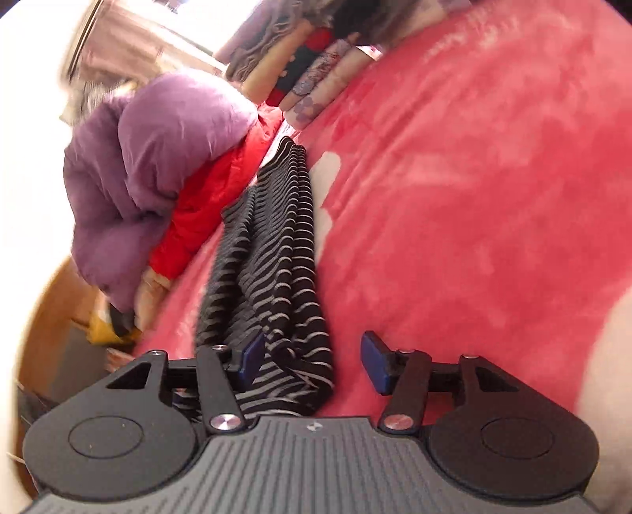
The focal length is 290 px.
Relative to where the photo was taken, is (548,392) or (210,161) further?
(210,161)

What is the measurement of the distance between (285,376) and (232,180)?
61.9 cm

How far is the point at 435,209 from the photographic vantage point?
0.15 meters

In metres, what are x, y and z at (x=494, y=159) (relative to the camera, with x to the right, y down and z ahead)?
(0.099, -0.058, 0.130)

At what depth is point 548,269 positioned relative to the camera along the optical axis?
0.09 meters

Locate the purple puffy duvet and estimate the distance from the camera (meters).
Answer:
(158, 158), 0.635 meters

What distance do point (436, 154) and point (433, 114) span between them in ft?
0.17

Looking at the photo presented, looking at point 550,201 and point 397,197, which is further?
point 397,197

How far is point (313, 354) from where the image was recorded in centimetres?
15.9

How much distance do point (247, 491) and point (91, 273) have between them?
1.02m

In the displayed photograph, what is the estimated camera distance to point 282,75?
17.37 inches

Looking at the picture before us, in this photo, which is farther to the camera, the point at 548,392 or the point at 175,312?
the point at 175,312

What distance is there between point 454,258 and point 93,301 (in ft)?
4.95

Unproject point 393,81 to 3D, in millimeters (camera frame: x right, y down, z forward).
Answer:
(95, -217, 286)

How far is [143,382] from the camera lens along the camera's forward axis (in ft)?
0.24

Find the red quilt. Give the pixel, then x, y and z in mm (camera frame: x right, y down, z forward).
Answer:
(198, 206), at (-296, -156, 711)

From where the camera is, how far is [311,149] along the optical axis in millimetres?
384

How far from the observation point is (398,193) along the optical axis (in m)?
0.19

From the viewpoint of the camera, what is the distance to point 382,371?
0.09 metres
